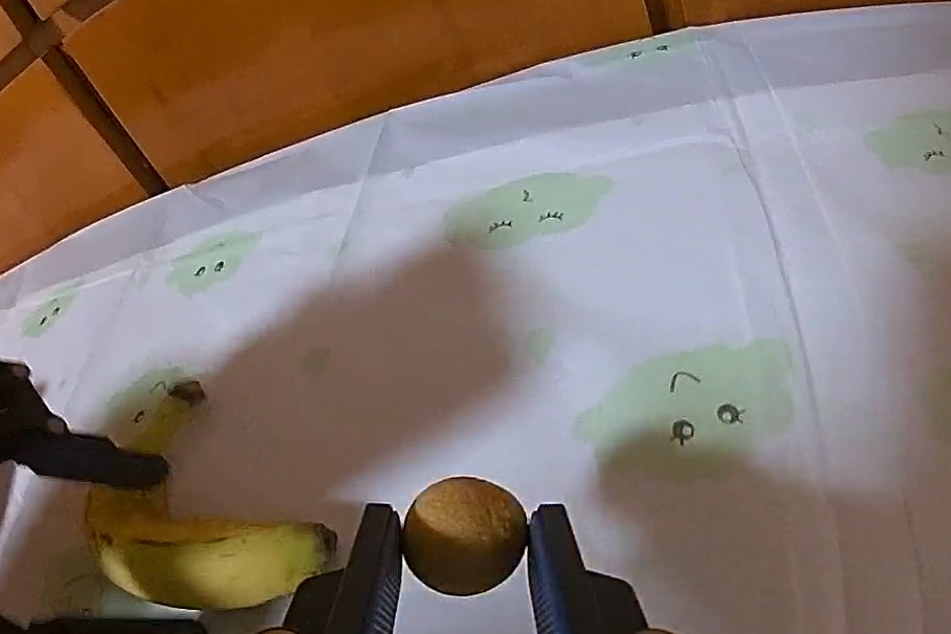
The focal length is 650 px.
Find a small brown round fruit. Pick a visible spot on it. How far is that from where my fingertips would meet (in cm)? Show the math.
Where the fingertips would meet: pixel (468, 529), depth: about 12.9 cm
Small brown round fruit: pixel (467, 529), depth: about 11.4 cm
Ahead = object depth - fingertip depth = 11.4 - 12.9 = -1.5 cm
Right of the fingertips: about 0.0 cm
Down from the fingertips: about -0.4 cm
Distance = sqrt(ahead^2 + right^2 + down^2) = sqrt((-1.5)^2 + 0.0^2 + (-0.4)^2) = 1.6 cm
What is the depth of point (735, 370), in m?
0.183
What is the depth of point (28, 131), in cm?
41.1
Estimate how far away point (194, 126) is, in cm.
40.7
